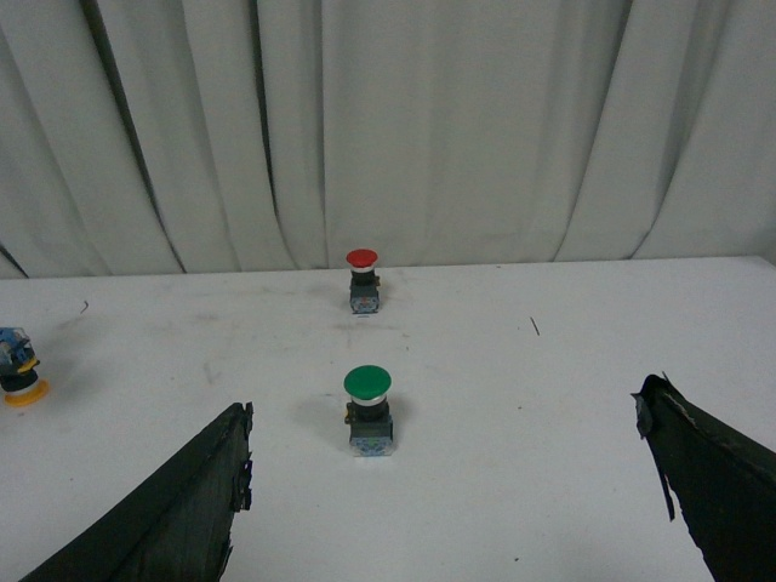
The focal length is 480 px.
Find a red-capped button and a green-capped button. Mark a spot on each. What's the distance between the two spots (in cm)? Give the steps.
Red-capped button: at (361, 257), depth: about 57.9 cm
Green-capped button: at (367, 382), depth: about 38.5 cm
Offset across the image: about 11.6 cm
Depth offset = 57.9 - 38.5 = 19.4 cm
Total distance = sqrt(offset across the image^2 + depth offset^2) = sqrt(11.6^2 + 19.4^2) = 22.6 cm
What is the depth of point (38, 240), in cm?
67.8
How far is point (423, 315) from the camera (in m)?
0.60
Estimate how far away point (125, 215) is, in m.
0.65
